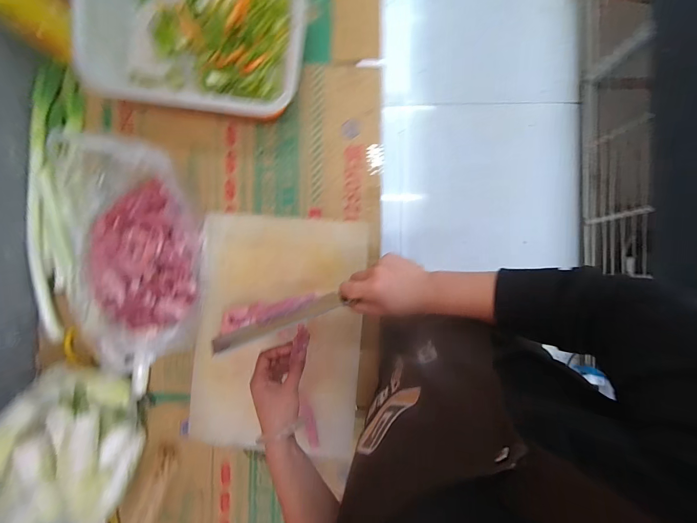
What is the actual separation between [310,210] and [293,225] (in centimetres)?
4.6

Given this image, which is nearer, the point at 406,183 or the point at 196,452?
the point at 196,452

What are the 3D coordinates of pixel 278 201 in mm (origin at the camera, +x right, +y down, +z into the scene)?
(-143, -121, 647)

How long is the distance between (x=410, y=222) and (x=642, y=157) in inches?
33.18

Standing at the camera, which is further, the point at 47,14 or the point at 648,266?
the point at 648,266

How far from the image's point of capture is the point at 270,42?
0.58m

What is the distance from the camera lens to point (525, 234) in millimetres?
1450

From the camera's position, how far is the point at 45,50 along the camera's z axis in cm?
65.6

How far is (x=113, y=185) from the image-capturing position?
626 millimetres

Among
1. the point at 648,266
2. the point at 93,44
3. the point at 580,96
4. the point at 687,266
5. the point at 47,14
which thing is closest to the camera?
the point at 93,44

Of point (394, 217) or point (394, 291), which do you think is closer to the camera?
point (394, 291)

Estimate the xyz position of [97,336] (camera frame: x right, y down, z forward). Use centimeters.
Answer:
(-49.0, 14.8, 62.2)

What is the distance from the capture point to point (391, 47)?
1.55 metres

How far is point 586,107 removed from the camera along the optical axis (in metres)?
1.38

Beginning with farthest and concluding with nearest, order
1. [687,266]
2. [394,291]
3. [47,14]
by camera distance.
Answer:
[687,266] > [47,14] > [394,291]

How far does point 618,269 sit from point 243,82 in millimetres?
1389

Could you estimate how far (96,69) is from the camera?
0.57m

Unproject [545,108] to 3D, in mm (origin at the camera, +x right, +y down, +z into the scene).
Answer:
(851, -661, 1371)

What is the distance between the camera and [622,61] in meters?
1.19

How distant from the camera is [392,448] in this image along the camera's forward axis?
0.32 m

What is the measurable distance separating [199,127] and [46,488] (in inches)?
29.78

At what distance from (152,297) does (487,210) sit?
1.38m

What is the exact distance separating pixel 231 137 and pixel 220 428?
1.951ft
